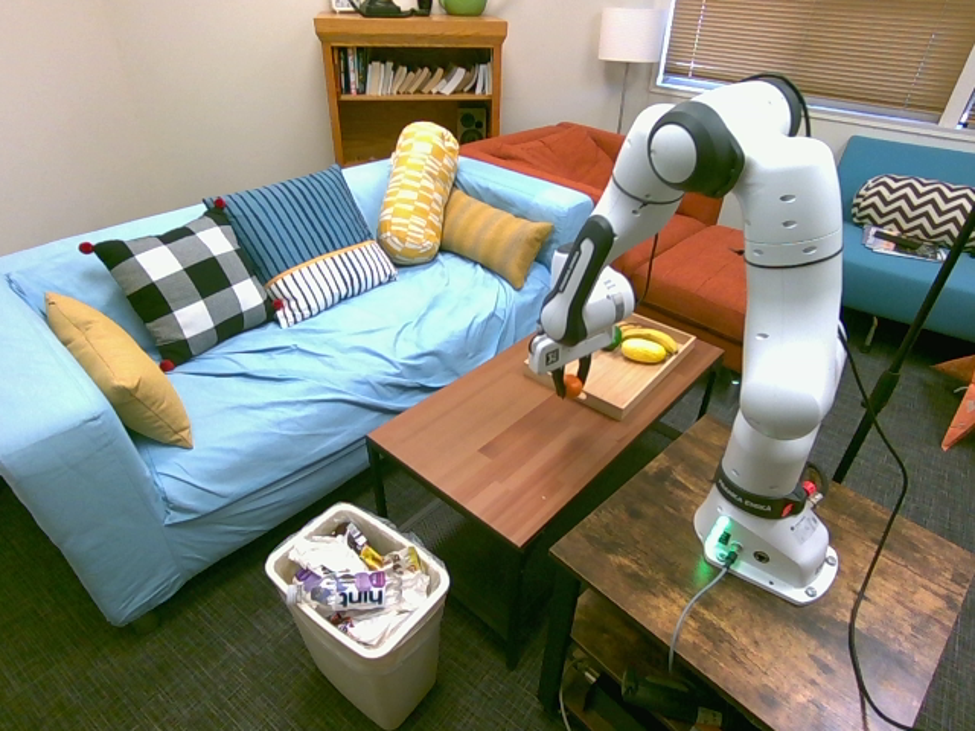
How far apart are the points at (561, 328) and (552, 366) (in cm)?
19.5
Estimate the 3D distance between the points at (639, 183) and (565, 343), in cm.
29.7
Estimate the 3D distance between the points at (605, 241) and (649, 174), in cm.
11.6
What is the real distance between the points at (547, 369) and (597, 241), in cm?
35.0
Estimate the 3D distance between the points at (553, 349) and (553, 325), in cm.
15.6
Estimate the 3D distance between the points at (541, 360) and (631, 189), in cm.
40.7
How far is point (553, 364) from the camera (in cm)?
121.6
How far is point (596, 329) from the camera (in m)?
1.03
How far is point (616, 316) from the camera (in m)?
1.05
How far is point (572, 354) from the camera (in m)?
1.23
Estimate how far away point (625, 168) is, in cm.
88.3
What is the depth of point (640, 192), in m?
0.88
